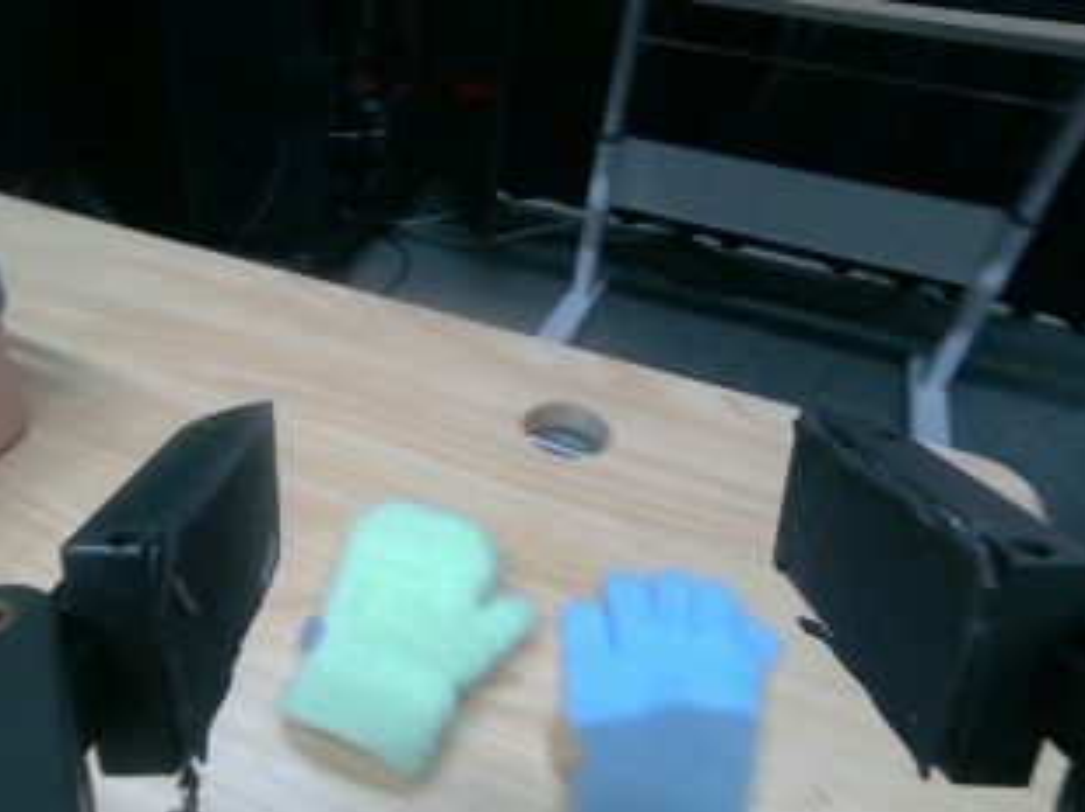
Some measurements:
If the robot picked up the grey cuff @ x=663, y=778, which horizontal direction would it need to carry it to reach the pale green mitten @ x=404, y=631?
Left.

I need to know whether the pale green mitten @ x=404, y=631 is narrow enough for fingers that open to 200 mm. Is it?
Yes.

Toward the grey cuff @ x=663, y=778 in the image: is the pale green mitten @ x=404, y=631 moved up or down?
Down.

